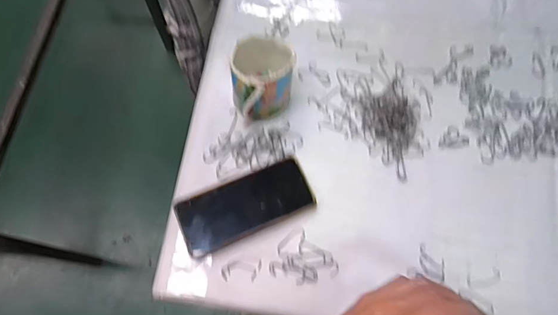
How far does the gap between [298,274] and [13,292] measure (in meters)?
1.203

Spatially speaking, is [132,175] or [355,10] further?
[132,175]

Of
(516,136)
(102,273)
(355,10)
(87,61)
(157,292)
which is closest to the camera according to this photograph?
(157,292)

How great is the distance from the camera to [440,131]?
1.682ft

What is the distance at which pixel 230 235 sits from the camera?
0.469m

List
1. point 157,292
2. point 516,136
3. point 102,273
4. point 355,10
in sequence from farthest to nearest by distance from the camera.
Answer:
1. point 102,273
2. point 355,10
3. point 516,136
4. point 157,292

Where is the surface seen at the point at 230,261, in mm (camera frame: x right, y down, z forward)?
(-60, 128, 463)

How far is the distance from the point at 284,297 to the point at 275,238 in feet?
0.231

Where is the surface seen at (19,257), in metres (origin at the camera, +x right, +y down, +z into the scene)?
(-0.859, 0.331, 1.274)

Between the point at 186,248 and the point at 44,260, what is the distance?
1060 mm

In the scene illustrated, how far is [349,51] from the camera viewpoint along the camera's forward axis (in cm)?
56.8

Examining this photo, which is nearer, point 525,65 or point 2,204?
point 525,65

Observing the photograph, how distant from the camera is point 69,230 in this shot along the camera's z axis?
129.6cm

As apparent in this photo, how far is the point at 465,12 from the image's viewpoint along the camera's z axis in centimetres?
57.6

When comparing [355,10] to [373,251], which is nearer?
[373,251]

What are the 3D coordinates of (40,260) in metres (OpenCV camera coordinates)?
(-0.788, 0.342, 1.268)

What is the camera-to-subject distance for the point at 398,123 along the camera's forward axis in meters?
0.517

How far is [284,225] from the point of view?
18.67 inches

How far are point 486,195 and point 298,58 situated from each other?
1.055ft

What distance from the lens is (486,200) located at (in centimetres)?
47.8

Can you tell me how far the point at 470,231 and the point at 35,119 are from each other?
142.1 centimetres

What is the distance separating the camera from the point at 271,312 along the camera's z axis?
0.448 meters

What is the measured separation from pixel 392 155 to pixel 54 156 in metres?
1.269
